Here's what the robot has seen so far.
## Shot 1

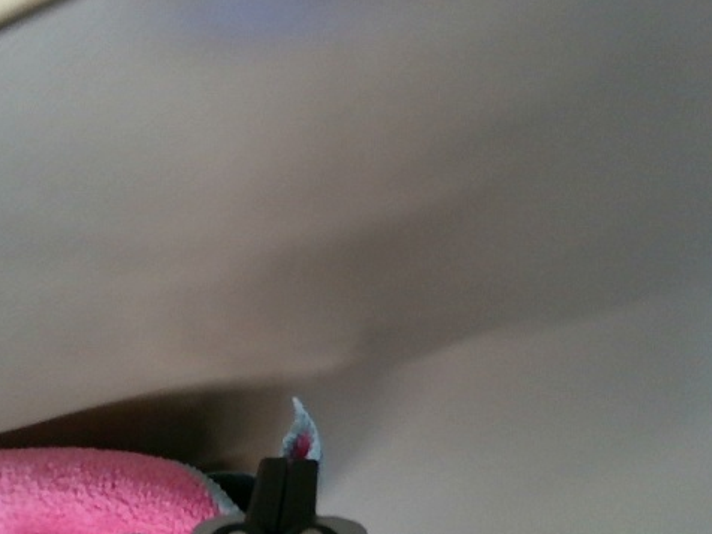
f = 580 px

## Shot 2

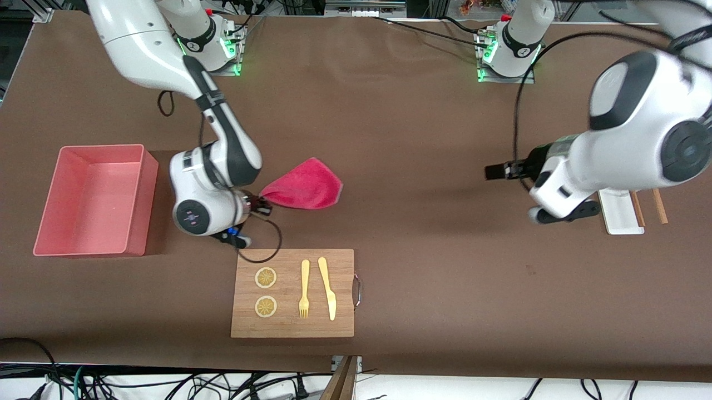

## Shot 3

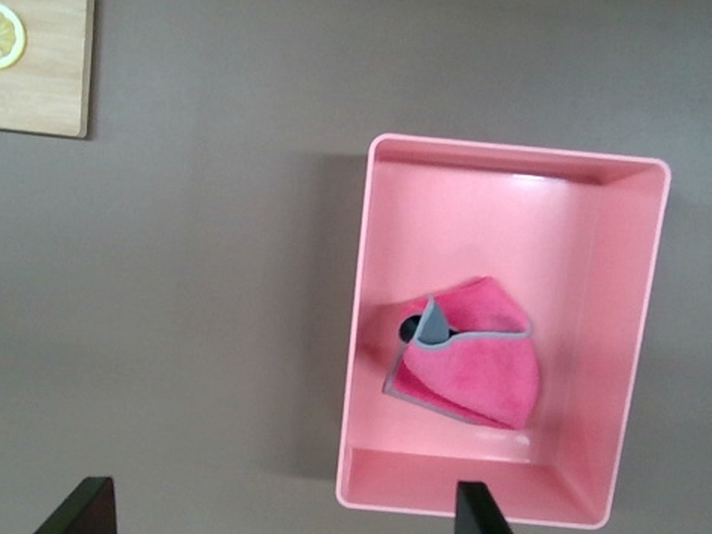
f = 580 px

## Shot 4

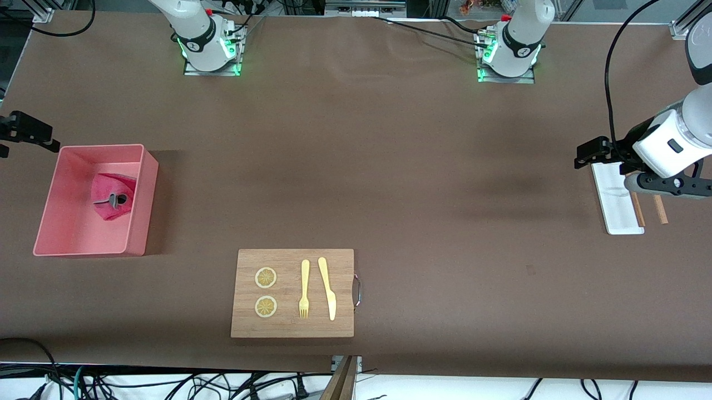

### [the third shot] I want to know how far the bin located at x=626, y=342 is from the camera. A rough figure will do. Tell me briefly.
0.51 meters or so.

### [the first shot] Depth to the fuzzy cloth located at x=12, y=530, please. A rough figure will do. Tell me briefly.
Roughly 0.18 meters from the viewpoint.

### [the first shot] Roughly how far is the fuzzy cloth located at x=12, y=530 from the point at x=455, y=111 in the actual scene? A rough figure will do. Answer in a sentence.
That's roughly 0.19 meters.

